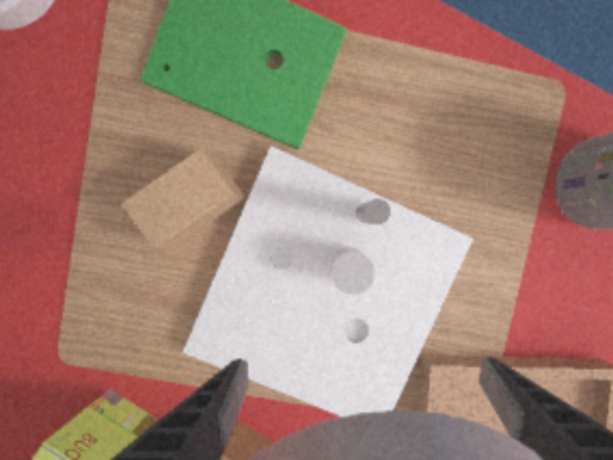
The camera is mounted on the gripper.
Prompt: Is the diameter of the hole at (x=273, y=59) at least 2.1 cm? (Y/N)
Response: N

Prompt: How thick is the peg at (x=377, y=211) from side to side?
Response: ~1.6 cm

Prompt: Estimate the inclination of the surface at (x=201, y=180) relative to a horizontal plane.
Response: ~0 deg

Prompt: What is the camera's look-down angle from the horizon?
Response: ~87 deg

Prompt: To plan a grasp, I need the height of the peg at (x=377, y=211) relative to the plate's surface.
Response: ~6.6 cm

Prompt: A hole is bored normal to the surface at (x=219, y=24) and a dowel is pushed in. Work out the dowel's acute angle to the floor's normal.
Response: ~0 deg

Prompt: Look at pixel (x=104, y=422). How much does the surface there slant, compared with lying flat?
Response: ~90 deg

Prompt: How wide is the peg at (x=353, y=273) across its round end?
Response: ~2.8 cm

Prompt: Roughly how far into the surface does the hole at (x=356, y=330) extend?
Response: ~0.8 cm

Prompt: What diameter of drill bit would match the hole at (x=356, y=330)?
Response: ~2.0 cm

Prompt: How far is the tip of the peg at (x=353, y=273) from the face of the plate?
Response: ~4.6 cm

